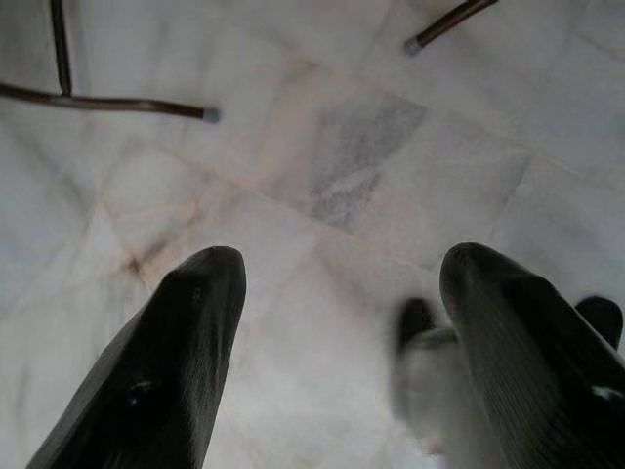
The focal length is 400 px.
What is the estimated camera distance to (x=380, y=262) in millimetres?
675

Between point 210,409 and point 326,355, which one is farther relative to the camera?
point 326,355

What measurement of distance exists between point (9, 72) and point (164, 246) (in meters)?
0.557

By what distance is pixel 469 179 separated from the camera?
656 mm

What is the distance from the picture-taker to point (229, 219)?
28.41 inches

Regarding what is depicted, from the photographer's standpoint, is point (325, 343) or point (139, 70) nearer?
point (325, 343)

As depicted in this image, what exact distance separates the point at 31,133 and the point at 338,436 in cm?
87.9

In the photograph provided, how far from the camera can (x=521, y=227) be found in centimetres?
63.9

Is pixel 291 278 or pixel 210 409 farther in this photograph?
pixel 291 278

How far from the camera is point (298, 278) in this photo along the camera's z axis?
69.6 cm

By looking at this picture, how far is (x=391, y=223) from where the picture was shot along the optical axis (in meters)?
0.674

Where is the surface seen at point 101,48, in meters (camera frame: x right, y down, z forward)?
(-0.463, -0.405, 0.840)

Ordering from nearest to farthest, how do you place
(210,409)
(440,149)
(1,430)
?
1. (210,409)
2. (440,149)
3. (1,430)

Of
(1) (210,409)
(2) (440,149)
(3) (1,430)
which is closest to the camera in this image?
(1) (210,409)

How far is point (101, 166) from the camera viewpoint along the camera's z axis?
79.7 centimetres

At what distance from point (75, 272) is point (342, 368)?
56.2cm

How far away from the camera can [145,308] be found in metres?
0.069

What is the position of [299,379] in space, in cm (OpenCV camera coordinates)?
(-3.1, 24.8, 69.0)

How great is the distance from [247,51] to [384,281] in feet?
1.667

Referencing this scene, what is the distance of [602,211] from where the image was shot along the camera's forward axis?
24.44 inches

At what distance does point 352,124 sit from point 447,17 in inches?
8.61

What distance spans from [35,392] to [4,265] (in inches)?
10.75

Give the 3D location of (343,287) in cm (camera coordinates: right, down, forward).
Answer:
(4.5, 8.7, 68.3)
